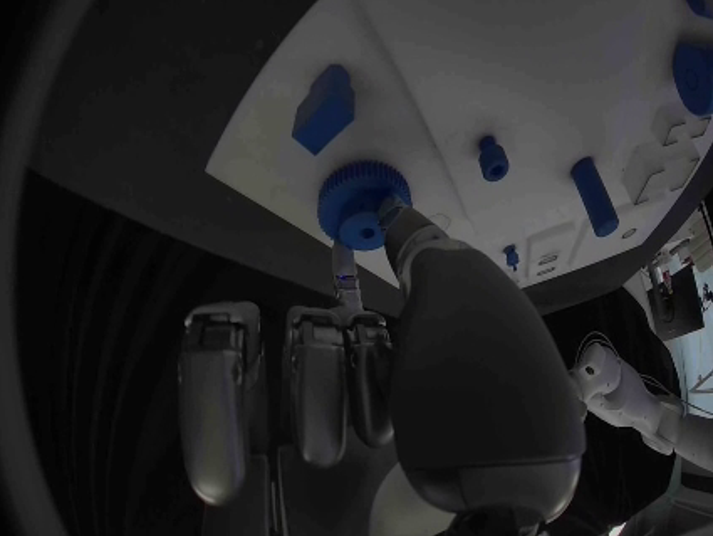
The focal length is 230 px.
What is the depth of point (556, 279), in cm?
34.0
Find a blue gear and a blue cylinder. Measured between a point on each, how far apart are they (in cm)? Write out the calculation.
Blue gear: at (351, 197), depth ≈ 12.9 cm
Blue cylinder: at (586, 177), depth ≈ 9.7 cm
Offset in the image plane ≈ 13.9 cm
Depth offset = 12.9 − 9.7 = 3.2 cm
Total distance = √(offset in the image plane² + depth offset²) = √(13.9² + 3.2²) = 14.3 cm
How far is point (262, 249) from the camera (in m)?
0.187
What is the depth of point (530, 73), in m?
0.064
